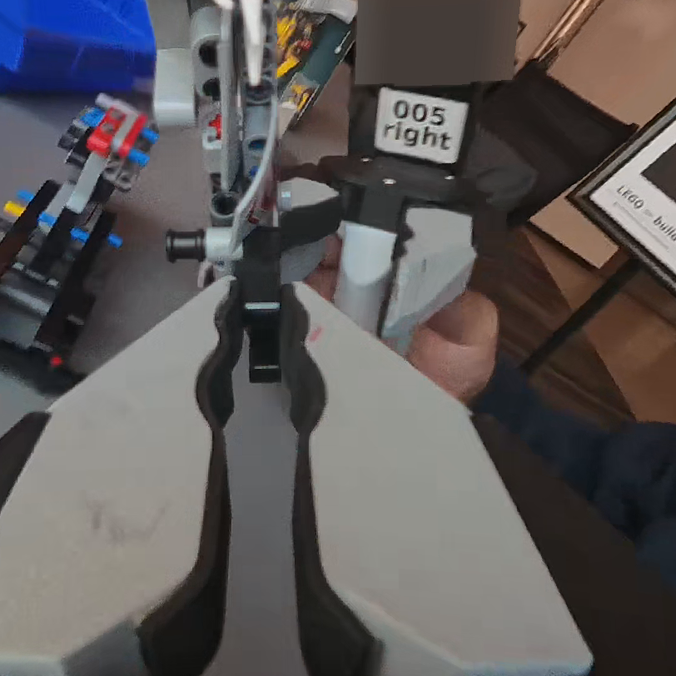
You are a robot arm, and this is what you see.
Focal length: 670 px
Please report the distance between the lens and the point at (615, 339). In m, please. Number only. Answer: 4.714
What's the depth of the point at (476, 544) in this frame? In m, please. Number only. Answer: 0.078
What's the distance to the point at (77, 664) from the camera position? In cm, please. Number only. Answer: 6.1
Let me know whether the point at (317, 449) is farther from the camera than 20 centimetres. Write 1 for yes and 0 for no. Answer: 0
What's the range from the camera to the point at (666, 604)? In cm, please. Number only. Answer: 7.3
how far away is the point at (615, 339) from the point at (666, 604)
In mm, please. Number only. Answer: 4964
